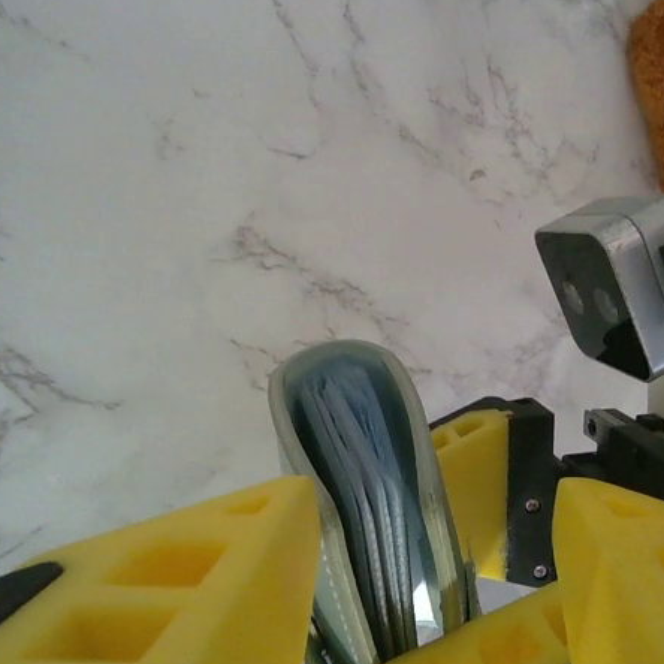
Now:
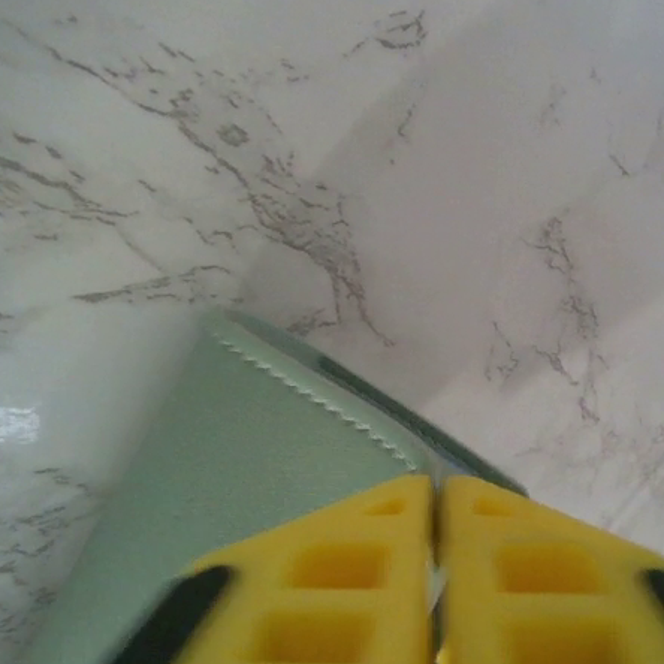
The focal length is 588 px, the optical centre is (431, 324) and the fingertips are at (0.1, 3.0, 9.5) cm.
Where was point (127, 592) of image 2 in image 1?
out of view
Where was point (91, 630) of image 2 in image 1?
out of view
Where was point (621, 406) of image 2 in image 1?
[451, 348]
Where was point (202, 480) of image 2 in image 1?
out of view
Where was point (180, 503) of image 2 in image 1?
out of view
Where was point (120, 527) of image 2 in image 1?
out of view
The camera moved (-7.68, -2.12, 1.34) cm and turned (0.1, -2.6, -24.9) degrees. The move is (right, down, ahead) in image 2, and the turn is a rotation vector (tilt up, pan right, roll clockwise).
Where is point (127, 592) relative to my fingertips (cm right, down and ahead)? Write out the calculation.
Same point in image 1: out of view, so can't triangulate
Depth by eye ≈ 11.9 cm
Right of the camera = (x - centre x) × depth / focal length = (127 - 431) × 11.9 / 588 = -6.2 cm
Down from the camera = (y - centre y) × depth / focal length = (592 - 324) × 11.9 / 588 = 5.4 cm
Offset = (right, down, depth) - fingertips = (-6.2, 5.4, 11.9) - (0.1, 3.0, 9.5) = (-6.3, 2.4, 2.4) cm
Between the fingers? no
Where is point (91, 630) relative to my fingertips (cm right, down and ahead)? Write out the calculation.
Same point in image 1: out of view, so can't triangulate
Depth by eye ≈ 12.1 cm
Right of the camera = (x - centre x) × depth / focal length = (91 - 431) × 12.1 / 588 = -7.0 cm
Down from the camera = (y - centre y) × depth / focal length = (630 - 324) × 12.1 / 588 = 6.3 cm
Offset = (right, down, depth) - fingertips = (-7.0, 6.3, 12.1) - (0.1, 3.0, 9.5) = (-7.1, 3.3, 2.6) cm
Between the fingers? no
